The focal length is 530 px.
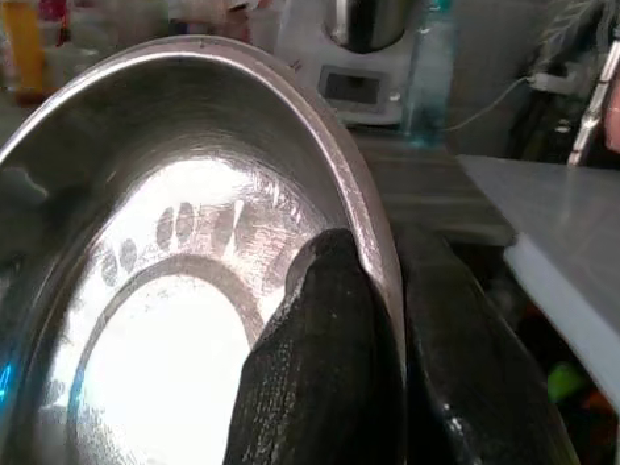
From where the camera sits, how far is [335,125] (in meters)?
0.10

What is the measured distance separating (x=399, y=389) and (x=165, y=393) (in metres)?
0.10

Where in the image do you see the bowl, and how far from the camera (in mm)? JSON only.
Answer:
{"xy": [153, 353], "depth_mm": 157}

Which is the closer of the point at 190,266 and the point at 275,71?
the point at 275,71

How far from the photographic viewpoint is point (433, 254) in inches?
3.20

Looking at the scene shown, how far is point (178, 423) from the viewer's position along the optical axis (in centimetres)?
14.3

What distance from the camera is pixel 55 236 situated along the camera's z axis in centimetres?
18.1

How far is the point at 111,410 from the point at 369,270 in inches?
4.57

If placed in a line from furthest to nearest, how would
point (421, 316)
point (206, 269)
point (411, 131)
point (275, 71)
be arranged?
point (411, 131)
point (206, 269)
point (275, 71)
point (421, 316)

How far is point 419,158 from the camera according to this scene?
806 mm

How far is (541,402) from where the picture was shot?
6.0cm

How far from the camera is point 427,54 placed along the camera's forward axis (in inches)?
32.00

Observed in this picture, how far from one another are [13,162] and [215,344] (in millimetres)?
85

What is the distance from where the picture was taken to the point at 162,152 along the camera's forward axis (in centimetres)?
16.6

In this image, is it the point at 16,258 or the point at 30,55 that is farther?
the point at 30,55

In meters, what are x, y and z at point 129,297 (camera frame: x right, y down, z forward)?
(-0.057, 0.020, 0.172)

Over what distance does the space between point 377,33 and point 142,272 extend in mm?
859

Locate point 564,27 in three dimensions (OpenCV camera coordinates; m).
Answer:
(0.464, -0.375, 0.948)
